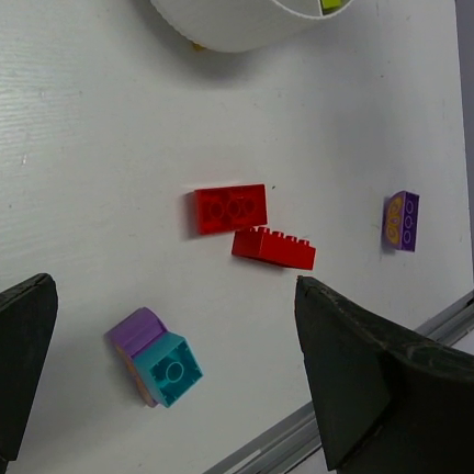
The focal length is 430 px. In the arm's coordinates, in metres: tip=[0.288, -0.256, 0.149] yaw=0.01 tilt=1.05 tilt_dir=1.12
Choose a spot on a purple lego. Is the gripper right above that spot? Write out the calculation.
Purple lego: pixel (403, 205)
Where the gripper would land: (41, 265)
Gap right in the picture ≈ 0.367 m
Gap up in the picture ≈ 0.050 m
Picture right, in the arm's axes = (cos(yaw), sin(yaw)) = (cos(0.01), sin(0.01)) = (1.000, 0.010)
Picture up, in the arm's axes = (-sin(yaw), cos(yaw)) = (-0.010, 1.000)
Move = gap right × picture right + gap up × picture up = 0.367 × (1.000, 0.010) + 0.050 × (-0.010, 1.000) = (0.366, 0.054) m
Target = tip + move = (0.288, -0.256) + (0.366, 0.054) = (0.654, -0.202) m
Length of the move = √(0.366² + 0.054²) = 0.370 m
Lined up (within 0.02 m)? 0.370 ≥ 0.02, so no
